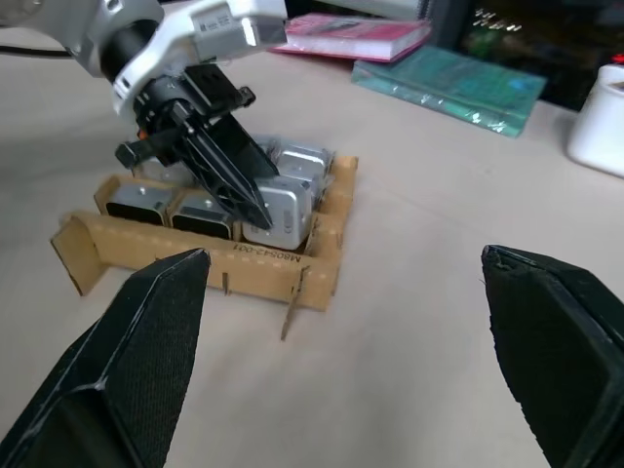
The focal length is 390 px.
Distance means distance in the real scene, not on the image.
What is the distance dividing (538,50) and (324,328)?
903mm

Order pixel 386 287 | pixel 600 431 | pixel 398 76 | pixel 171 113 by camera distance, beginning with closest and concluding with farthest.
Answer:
pixel 600 431
pixel 171 113
pixel 386 287
pixel 398 76

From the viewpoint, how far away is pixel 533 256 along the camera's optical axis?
3.34 inches

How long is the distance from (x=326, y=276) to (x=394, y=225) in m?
0.12

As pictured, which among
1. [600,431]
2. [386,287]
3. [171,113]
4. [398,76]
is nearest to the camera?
[600,431]

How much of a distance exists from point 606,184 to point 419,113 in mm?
231

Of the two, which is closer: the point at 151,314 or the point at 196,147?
the point at 151,314

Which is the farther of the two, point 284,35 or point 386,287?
point 386,287

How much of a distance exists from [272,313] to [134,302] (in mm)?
194

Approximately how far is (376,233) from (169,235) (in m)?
0.17

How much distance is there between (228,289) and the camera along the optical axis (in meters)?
0.26

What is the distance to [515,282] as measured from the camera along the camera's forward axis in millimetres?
82

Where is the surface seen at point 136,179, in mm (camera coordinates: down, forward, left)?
(-37, 275, 121)

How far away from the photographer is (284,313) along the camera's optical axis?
10.14 inches

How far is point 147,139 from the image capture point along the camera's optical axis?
0.21m

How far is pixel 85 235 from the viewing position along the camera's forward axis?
0.796ft

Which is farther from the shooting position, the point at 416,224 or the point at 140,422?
the point at 416,224

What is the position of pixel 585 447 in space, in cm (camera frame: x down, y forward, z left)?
(3.5, 6.1, -4.5)

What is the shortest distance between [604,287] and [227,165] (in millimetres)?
187

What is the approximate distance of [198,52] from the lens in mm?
209

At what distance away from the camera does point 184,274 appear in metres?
0.09

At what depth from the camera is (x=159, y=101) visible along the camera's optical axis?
21.3 cm

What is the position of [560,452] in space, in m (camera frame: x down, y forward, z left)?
(0.039, 0.067, -0.045)
